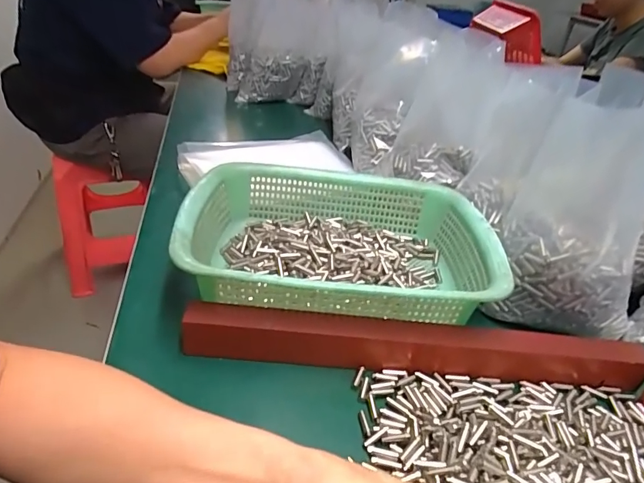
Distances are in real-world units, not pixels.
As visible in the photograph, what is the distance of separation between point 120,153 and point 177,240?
932 millimetres

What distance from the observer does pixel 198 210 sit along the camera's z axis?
42.4cm

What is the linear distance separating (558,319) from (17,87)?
1.241 m

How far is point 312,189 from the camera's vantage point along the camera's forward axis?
0.527 metres

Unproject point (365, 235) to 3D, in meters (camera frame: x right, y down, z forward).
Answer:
(0.051, -0.007, 0.514)

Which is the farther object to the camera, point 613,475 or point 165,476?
point 613,475

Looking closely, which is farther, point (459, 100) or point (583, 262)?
point (459, 100)

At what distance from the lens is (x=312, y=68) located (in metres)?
0.907

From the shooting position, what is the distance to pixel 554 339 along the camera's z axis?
0.383 m

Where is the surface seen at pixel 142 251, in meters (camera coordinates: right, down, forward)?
(-0.189, 0.010, 0.469)

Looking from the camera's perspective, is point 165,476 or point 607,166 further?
point 607,166

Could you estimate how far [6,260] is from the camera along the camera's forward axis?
60.62 inches

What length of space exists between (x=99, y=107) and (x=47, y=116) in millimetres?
131

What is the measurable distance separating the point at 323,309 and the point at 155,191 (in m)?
0.312

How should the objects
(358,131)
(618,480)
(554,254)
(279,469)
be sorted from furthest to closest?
(358,131)
(554,254)
(618,480)
(279,469)

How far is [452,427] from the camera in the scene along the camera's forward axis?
1.052 feet

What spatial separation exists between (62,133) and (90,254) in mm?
414

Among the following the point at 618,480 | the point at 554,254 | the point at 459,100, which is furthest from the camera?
the point at 459,100

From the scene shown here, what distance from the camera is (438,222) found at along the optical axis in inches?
20.63

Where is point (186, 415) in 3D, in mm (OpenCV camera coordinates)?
(-78, 101, 258)

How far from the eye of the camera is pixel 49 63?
1.032 m

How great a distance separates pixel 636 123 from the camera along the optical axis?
391mm

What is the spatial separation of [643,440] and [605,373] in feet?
0.191
